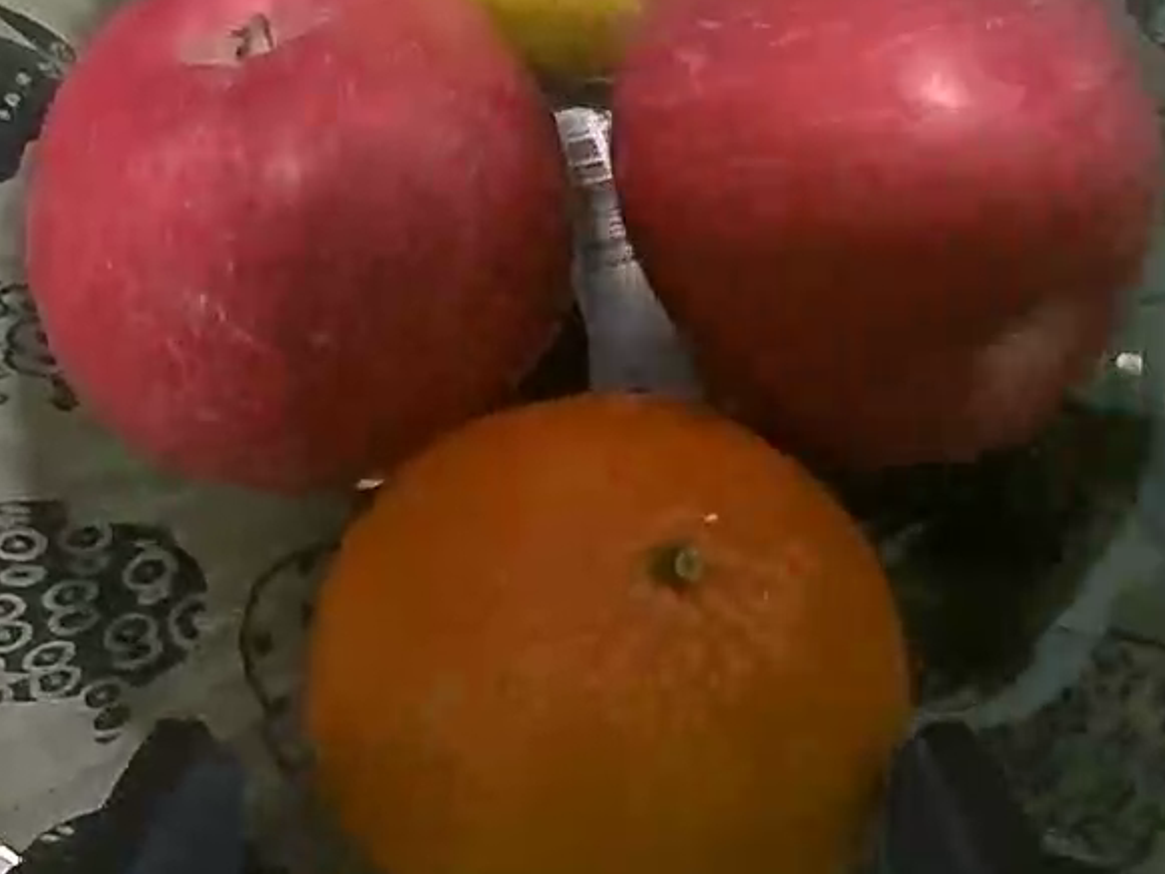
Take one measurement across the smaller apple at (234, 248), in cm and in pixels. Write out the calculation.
Real span ~ 6.5 cm
Edges: (53, 352), (532, 78)
Apparent span = sqrt((532 - 53)**2 + (352 - 78)**2) = 552 px
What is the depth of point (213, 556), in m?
0.175
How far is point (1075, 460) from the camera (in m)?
0.178
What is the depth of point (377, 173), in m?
0.129
